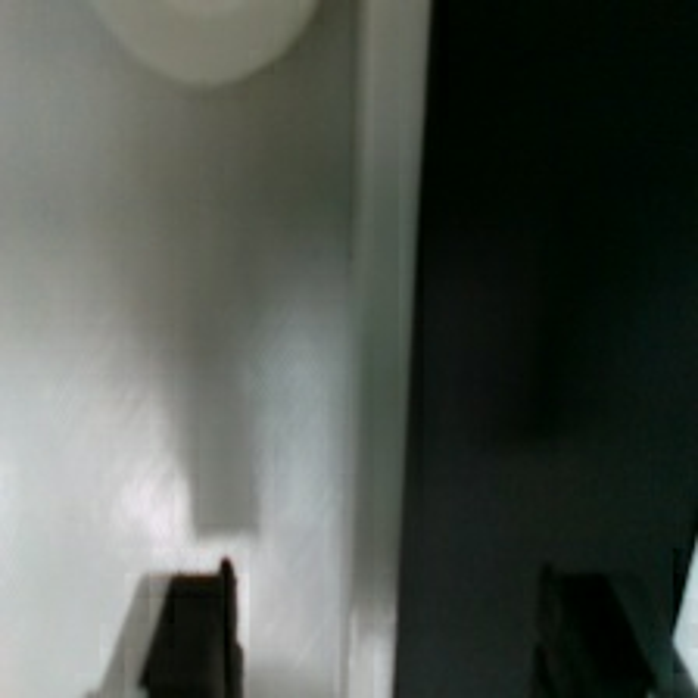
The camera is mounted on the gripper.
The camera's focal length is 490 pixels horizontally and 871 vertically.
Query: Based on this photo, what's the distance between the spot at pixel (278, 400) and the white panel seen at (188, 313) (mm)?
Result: ~19 mm
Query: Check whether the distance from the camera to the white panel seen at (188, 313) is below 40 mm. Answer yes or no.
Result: no
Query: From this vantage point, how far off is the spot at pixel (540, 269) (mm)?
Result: ~92 mm
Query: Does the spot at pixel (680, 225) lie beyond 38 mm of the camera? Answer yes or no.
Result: yes
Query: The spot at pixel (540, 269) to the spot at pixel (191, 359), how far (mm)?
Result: ~66 mm
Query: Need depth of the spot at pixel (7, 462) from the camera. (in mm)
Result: ~93 mm
